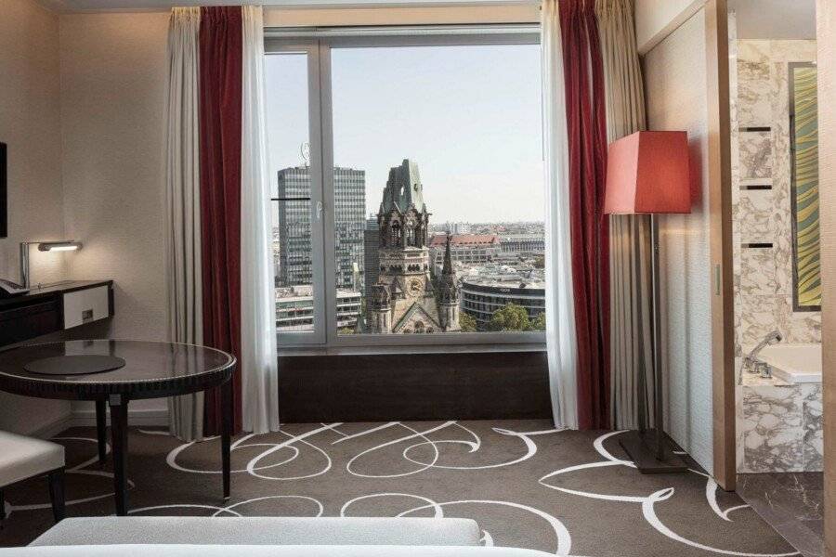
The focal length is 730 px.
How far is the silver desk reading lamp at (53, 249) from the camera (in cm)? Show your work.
Edges: (19, 247), (82, 247)
True span: about 33.3 cm
Apparent span = 82 - 19 = 63 px
Depth = focal length * true span / apparent span = 730 * 33.3 / 63 = 385.9 cm
